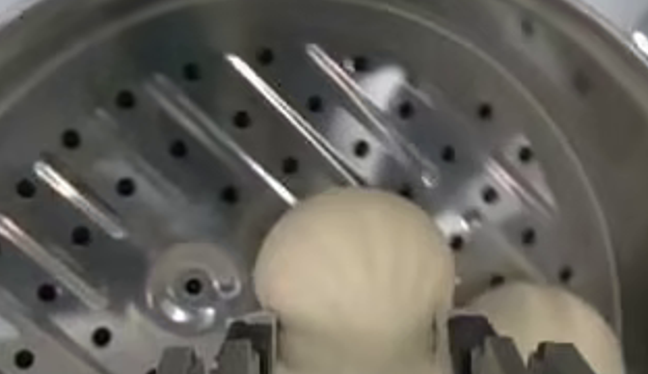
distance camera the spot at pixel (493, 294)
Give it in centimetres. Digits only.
26.5
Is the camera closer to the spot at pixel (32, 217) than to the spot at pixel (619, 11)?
yes
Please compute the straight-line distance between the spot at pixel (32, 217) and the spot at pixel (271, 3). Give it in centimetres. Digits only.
11.0
